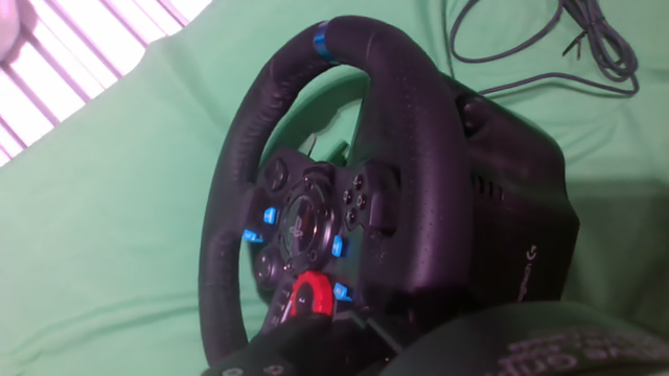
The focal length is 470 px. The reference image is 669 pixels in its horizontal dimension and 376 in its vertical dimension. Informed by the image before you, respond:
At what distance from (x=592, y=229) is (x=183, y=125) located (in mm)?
412

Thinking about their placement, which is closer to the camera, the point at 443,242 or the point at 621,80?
the point at 443,242

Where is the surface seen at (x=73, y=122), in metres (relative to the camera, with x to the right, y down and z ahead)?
(-0.290, -0.073, 0.514)

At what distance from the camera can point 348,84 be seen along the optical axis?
463 mm

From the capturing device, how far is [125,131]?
0.50 meters

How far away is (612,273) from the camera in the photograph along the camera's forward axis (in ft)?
1.43

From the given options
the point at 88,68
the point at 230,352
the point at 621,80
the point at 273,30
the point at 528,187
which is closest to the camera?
the point at 528,187

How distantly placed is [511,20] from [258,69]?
0.25 meters

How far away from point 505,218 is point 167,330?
377 mm

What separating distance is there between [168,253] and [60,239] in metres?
0.13

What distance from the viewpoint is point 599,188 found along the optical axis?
0.44m

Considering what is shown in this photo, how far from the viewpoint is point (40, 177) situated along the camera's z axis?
20.58 inches

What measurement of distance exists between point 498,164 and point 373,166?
3.62 inches

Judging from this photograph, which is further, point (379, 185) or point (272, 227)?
point (272, 227)

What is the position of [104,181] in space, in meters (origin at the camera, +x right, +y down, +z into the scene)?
(-0.255, -0.010, 0.511)

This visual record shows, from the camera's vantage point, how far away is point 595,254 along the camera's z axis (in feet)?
1.44

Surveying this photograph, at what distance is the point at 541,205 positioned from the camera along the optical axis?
1.036 ft

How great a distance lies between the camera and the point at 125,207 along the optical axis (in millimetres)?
508

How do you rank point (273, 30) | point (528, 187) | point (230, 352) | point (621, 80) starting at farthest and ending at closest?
point (273, 30), point (621, 80), point (230, 352), point (528, 187)

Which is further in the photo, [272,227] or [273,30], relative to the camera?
[273,30]

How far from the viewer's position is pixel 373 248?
230mm

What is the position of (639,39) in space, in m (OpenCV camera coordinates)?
(0.265, -0.134, 0.422)

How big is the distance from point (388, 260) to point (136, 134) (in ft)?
1.26
